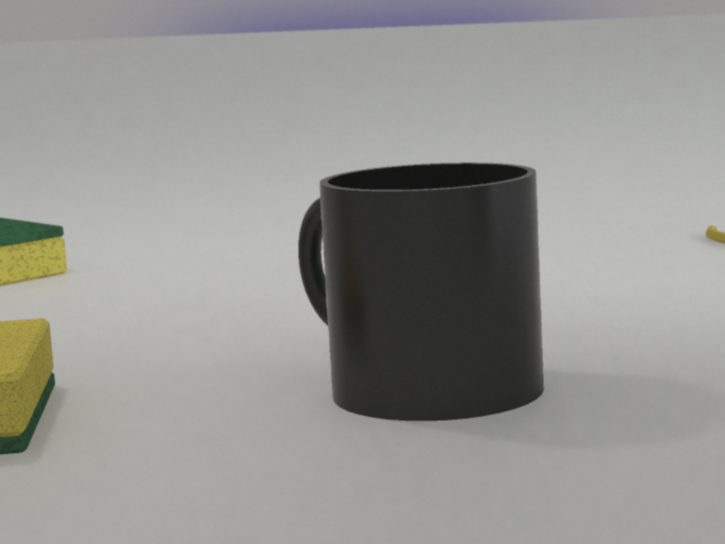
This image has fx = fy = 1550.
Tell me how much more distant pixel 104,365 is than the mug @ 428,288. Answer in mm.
I'd say 121mm.

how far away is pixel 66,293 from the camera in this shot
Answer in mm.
Roughly 840mm.

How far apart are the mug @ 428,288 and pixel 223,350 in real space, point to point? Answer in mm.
It comes to 164mm.

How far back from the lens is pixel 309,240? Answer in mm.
Pixel 309,240 sits about 634mm away.

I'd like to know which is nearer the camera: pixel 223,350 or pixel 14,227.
Looks like pixel 223,350.

